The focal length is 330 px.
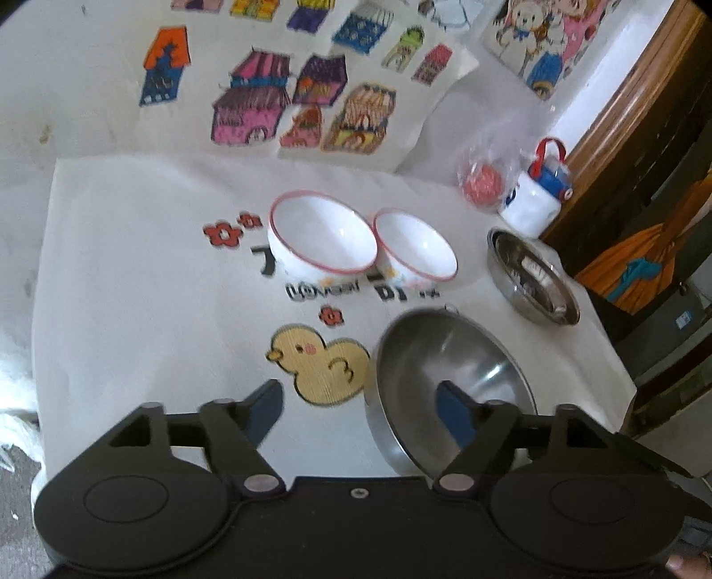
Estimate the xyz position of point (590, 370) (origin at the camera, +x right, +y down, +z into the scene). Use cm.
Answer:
(33.0, 9.0, 38.5)

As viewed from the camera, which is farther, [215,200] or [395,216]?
[395,216]

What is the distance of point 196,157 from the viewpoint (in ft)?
0.93

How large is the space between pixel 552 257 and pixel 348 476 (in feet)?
1.93

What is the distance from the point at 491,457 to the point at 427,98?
0.44 m

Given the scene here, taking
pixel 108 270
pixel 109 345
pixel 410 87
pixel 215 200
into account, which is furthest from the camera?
pixel 410 87

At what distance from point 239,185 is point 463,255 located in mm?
273

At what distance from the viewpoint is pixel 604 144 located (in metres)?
0.46

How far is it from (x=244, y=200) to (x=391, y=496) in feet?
0.92

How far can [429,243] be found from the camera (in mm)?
320

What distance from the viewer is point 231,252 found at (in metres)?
0.24

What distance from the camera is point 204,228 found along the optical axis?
0.776ft

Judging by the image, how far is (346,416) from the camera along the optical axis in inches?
7.77

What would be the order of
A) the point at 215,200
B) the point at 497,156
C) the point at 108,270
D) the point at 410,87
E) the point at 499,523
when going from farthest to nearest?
the point at 497,156 → the point at 410,87 → the point at 215,200 → the point at 108,270 → the point at 499,523

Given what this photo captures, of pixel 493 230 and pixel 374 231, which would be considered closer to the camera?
pixel 374 231

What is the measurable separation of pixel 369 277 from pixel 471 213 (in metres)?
0.30

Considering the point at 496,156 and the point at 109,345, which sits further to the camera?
the point at 496,156

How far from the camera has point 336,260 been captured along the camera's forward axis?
10.32 inches

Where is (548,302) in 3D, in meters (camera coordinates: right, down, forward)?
(0.265, -0.006, 0.413)

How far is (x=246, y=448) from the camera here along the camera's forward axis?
7.2 centimetres

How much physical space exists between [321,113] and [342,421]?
1.047ft

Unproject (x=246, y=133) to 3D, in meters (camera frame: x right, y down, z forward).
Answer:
(-0.121, -0.186, 0.309)

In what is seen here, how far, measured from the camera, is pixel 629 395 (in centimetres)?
41.1
